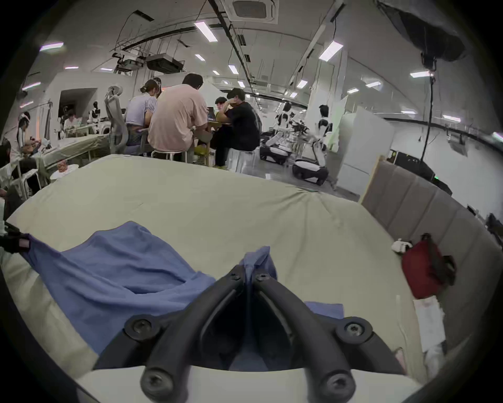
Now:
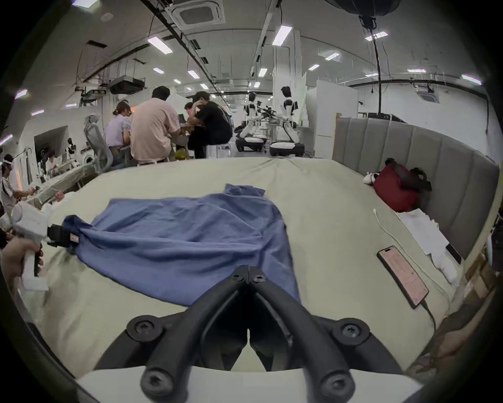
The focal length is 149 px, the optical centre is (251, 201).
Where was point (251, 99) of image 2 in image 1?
[286, 109]
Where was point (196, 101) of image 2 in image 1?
[230, 98]
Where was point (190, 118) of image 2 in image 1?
[219, 115]
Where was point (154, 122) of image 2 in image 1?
[179, 110]
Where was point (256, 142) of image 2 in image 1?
[280, 154]
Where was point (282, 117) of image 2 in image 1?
[314, 136]
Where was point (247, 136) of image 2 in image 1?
[273, 146]
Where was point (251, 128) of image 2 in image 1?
[278, 138]
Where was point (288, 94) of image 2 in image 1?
[325, 114]
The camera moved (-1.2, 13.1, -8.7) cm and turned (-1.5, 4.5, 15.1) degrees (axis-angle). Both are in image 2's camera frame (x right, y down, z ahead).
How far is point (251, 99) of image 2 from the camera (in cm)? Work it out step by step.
In image 1: (286, 109)
Lens distortion: too large to triangulate
Depth ≈ 286.1 cm
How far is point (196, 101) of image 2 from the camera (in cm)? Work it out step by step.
In image 1: (230, 98)
Lens distortion: too large to triangulate
Depth ≈ 148.6 cm
